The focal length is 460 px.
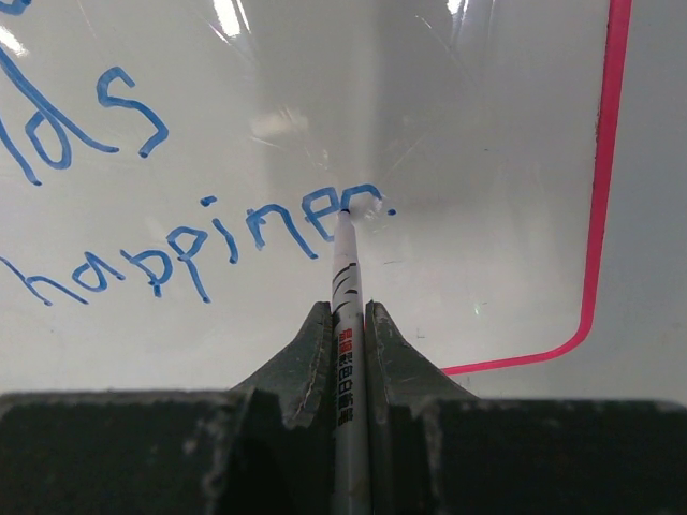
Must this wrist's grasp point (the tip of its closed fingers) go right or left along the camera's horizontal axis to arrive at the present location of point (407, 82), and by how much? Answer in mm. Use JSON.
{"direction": "right", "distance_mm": 18}

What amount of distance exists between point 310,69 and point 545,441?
0.14 meters

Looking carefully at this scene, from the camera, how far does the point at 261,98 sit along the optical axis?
0.16m

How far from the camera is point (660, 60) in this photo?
148mm

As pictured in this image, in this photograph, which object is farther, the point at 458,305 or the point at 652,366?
the point at 652,366

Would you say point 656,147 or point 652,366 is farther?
point 652,366

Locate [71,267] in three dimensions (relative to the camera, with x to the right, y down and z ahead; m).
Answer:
(-0.122, 0.005, 0.207)

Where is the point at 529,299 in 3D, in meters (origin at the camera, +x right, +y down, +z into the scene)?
(0.087, 0.020, 0.213)

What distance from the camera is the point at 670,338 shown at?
24.8cm

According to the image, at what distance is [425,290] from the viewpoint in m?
0.21

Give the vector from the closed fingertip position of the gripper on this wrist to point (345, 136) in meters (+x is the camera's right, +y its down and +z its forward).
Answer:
(-0.002, -0.061, 0.014)

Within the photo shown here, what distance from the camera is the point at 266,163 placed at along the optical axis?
17.1 centimetres

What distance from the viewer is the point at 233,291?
0.705 feet

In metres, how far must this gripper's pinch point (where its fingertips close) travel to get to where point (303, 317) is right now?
0.08

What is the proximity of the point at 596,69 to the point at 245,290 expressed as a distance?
6.39 inches

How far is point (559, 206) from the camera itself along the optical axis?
179 millimetres

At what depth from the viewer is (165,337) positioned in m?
0.24

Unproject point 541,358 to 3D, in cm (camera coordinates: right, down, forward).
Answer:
(10.5, 5.4, 24.2)

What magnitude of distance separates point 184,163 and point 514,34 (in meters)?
0.12

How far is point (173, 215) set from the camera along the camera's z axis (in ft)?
0.61

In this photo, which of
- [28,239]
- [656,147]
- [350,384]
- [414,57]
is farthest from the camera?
[28,239]

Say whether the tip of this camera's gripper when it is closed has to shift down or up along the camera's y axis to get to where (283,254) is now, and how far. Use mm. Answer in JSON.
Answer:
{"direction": "up", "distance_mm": 19}

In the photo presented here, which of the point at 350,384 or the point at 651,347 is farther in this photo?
the point at 651,347

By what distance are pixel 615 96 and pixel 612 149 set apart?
2.0 centimetres

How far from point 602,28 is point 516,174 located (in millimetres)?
53

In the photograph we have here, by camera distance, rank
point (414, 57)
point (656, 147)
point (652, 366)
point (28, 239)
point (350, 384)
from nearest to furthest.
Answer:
point (350, 384)
point (414, 57)
point (656, 147)
point (28, 239)
point (652, 366)

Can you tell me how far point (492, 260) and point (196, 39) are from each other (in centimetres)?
14.1
